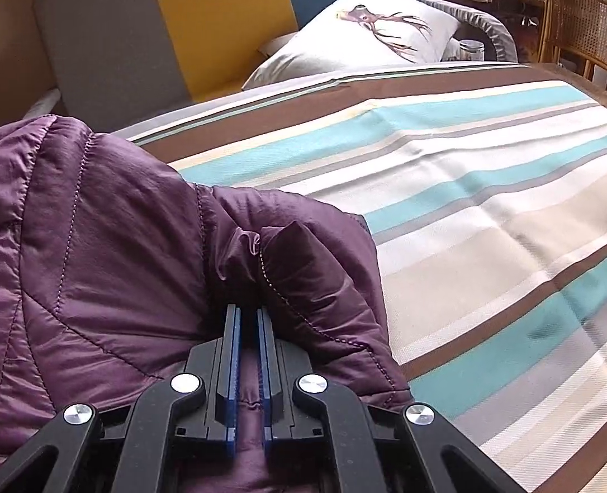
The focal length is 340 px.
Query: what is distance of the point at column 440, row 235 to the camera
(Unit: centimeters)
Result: 17.9 cm
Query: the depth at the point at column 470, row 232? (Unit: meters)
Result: 0.177 m
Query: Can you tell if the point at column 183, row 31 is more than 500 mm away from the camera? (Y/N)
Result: Y
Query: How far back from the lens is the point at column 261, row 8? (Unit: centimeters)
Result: 83.7 cm
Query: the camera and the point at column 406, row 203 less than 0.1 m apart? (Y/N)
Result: N
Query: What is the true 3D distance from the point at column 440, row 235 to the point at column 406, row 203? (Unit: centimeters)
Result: 3.0 cm
